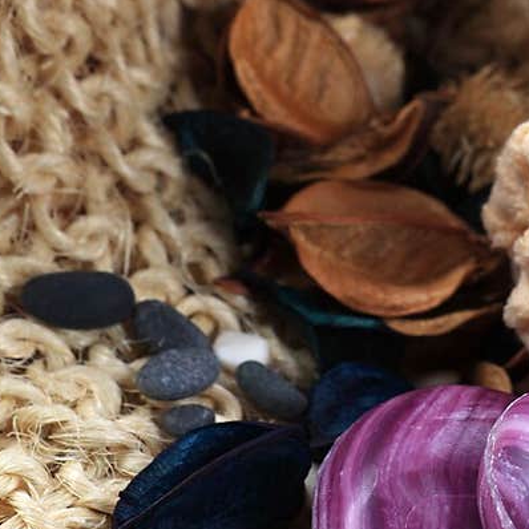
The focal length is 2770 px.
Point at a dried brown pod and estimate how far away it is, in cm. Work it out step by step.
Location: (383, 247)
Opposite edges: (266, 217), (485, 271)
Size in pixels = sqrt((485 - 266)**2 + (271 - 217)**2) = 226 px
Physical size ~ 3.7 cm
Depth = focal length * physical size / size in pixels = 2770 * 3.7 / 226 = 45.3 cm
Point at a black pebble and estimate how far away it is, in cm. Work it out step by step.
Location: (77, 301)
Opposite edges: (20, 299), (133, 301)
Size in pixels = sqrt((133 - 20)**2 + (301 - 299)**2) = 113 px
Physical size ~ 1.8 cm
Depth = focal length * physical size / size in pixels = 2770 * 1.8 / 113 = 44.1 cm
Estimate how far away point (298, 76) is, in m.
0.47
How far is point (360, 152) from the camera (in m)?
0.47
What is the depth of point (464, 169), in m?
0.47
